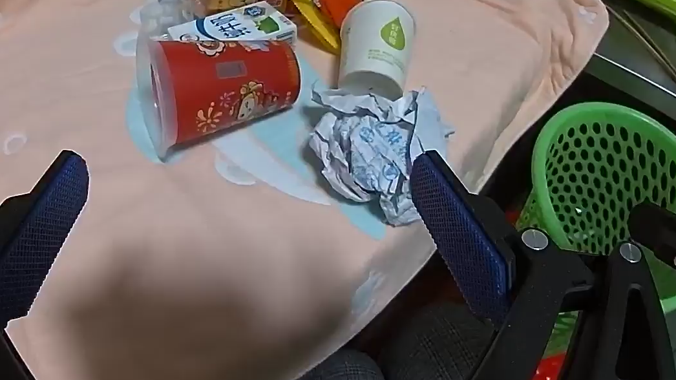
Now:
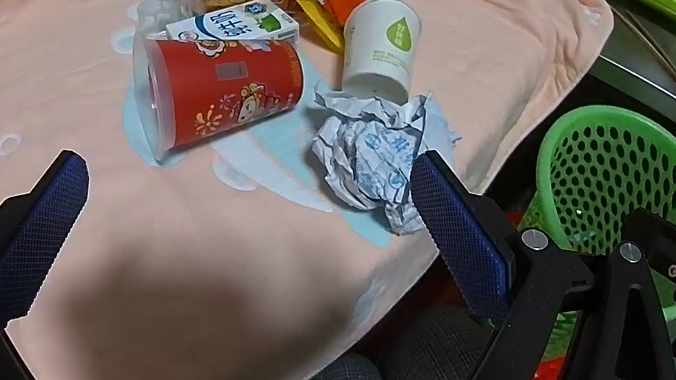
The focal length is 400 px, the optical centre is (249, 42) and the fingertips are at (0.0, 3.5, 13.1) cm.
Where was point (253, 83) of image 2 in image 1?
[252, 81]
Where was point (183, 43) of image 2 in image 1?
[185, 44]
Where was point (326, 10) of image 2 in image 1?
[323, 11]
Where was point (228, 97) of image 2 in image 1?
[228, 95]
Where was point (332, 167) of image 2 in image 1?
[328, 161]
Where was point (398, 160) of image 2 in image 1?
[392, 153]
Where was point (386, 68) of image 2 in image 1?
[381, 66]
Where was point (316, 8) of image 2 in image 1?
[313, 10]
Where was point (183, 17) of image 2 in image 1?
[184, 20]
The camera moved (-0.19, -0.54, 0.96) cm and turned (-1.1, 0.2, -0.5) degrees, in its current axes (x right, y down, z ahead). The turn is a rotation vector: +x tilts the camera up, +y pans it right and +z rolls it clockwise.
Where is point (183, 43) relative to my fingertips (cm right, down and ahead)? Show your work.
Same point in image 1: (185, 44)
Lens distortion: small
With the camera's turn undone = (185, 44) rotated by (1.1, -0.2, 0.5) degrees = (184, 36)
Parallax in y = 36 − 43 = -7 px, too small to triangulate
Depth ≈ 26.9 cm
Right of the camera = (x − centre x) × depth ÷ focal length = (183 − 249) × 26.9 ÷ 400 = -4.4 cm
Down from the camera = (y − centre y) × depth ÷ focal length = (43 − 42) × 26.9 ÷ 400 = 0.1 cm
Offset = (right, down, depth) − fingertips = (-4.4, 0.1, 26.9) − (0.0, 3.5, 13.1) = (-4.4, -3.4, 13.8) cm
Is that point where the fingertips would close? no
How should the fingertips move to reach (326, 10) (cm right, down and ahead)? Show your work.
Same point in image 1: (323, 11)
Lens distortion: small
With the camera's turn undone = (323, 11) rotated by (1.1, -0.2, 0.5) degrees = (322, 4)
Parallax in y = 4 − 10 = -6 px, too small to triangulate
Depth ≈ 36.5 cm
Right of the camera ≈ 7.2 cm
Down from the camera ≈ -3.0 cm
Offset = (right, down, depth) − fingertips = (7.2, -3.0, 36.5) − (0.0, 3.5, 13.1) = (7.2, -6.5, 23.4) cm
Is that point where the fingertips would close? no
